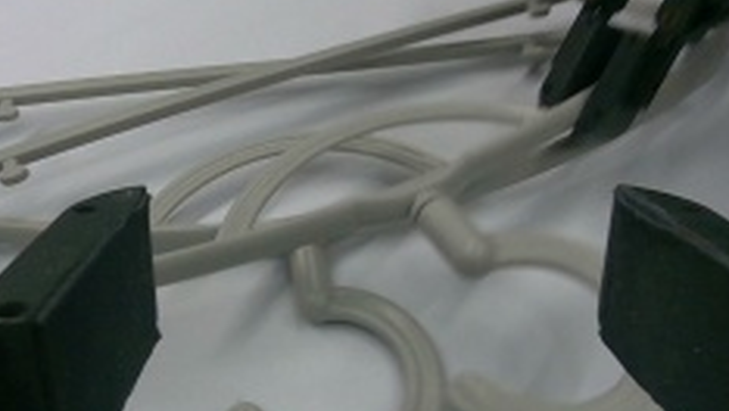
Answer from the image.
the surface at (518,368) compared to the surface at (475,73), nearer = The surface at (518,368).
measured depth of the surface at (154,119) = 277 mm.
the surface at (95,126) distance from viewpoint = 268 mm.
